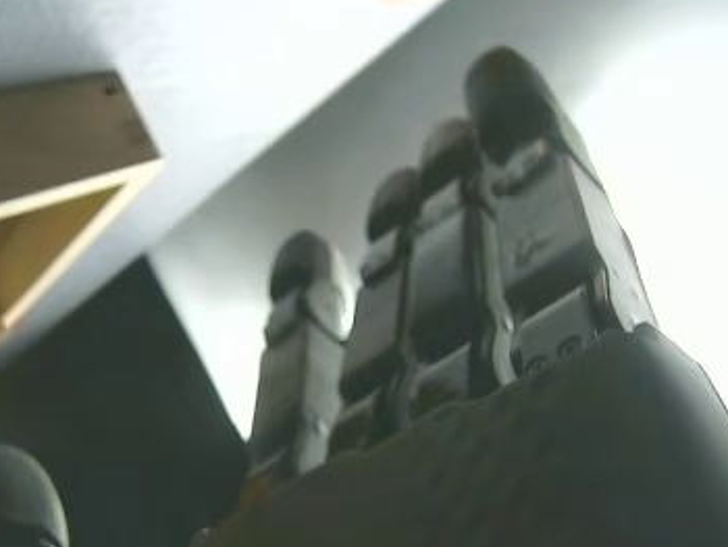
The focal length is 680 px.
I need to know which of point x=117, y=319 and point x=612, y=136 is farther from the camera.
point x=117, y=319

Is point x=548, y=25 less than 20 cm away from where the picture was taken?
no

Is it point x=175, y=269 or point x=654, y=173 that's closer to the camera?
point x=654, y=173

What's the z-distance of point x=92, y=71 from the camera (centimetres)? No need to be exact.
about 19 cm

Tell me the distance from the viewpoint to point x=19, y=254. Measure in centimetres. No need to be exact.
about 27 cm

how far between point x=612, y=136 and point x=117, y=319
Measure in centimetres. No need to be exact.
about 52 cm

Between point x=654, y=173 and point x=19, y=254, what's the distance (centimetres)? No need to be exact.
about 35 cm

